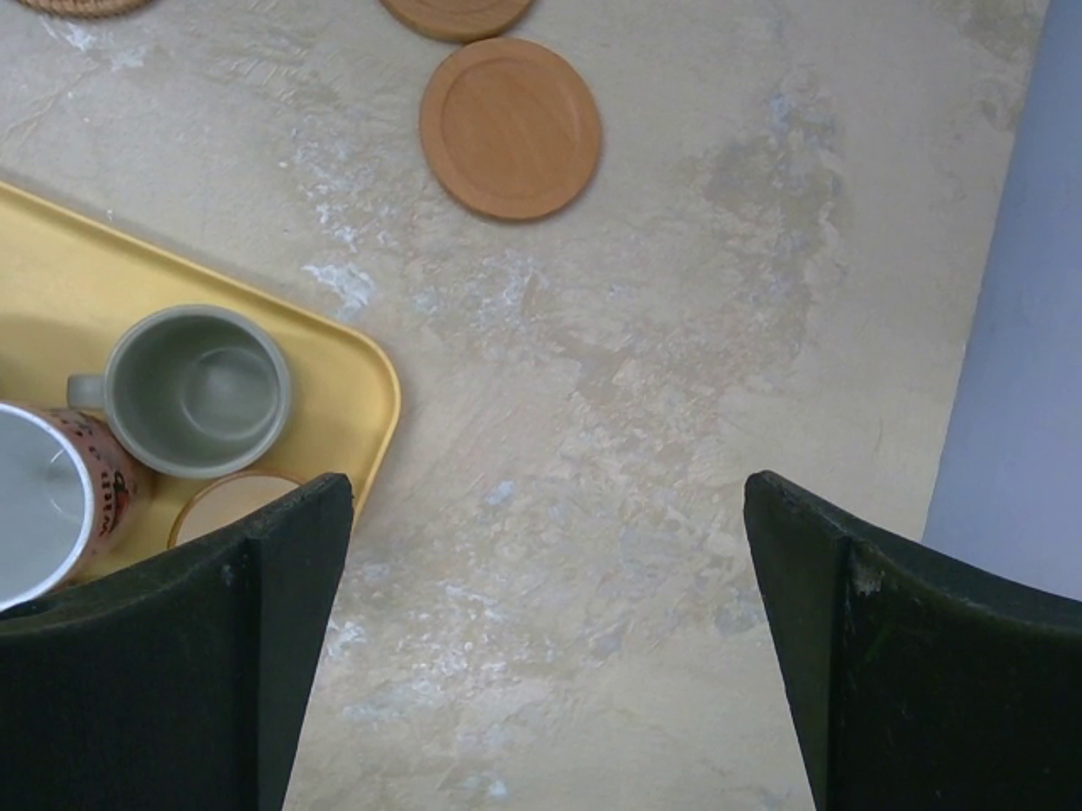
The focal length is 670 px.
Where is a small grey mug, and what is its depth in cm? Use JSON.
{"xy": [193, 392], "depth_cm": 29.1}
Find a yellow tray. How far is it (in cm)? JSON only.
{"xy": [80, 279], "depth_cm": 28.8}
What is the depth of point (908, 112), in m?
0.38
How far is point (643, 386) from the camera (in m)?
0.35
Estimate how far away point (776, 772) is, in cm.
36.6
